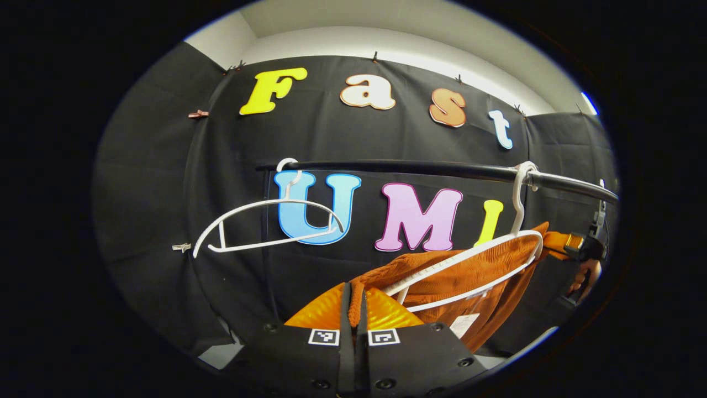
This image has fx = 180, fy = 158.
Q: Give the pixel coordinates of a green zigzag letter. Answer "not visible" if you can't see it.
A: not visible
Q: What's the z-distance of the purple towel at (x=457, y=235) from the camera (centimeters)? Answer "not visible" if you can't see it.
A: not visible
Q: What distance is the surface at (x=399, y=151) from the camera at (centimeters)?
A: 67.5
